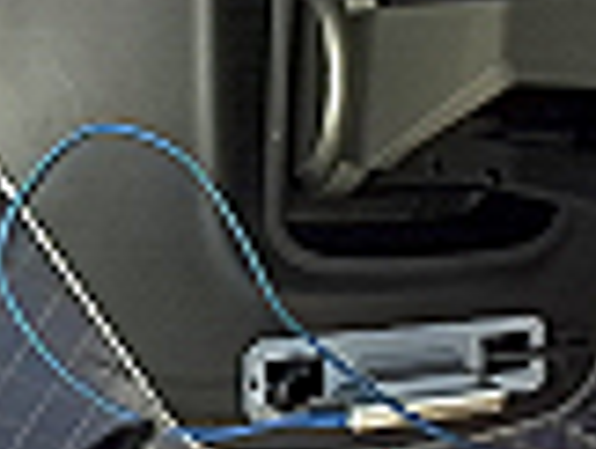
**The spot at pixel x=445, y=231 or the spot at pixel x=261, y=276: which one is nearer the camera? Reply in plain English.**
Closer: the spot at pixel x=261, y=276

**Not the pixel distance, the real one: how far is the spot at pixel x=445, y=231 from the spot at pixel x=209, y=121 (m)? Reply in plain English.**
Just about 0.183 m.

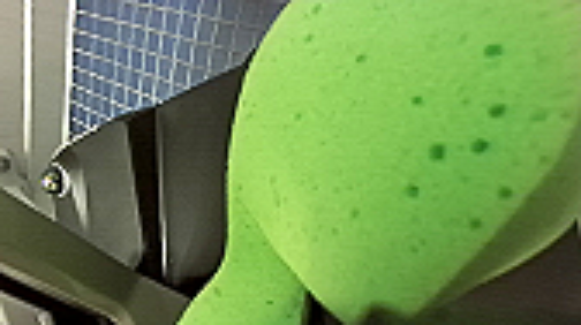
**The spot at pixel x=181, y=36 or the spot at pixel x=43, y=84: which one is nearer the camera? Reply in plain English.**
Closer: the spot at pixel x=181, y=36

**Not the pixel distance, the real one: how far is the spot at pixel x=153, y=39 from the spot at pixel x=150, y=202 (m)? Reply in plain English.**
Just about 0.469 m.

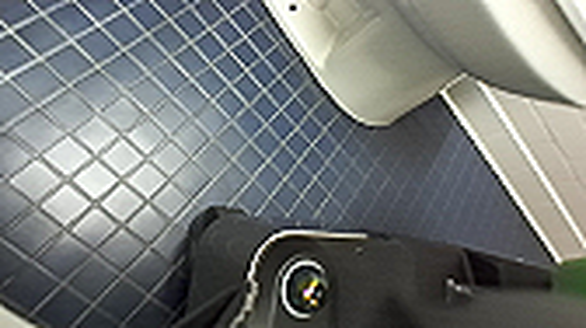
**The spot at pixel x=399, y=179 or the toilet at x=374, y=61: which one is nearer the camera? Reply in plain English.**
Closer: the toilet at x=374, y=61

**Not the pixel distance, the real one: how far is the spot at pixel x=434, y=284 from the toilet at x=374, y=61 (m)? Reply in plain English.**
Just about 0.430 m.

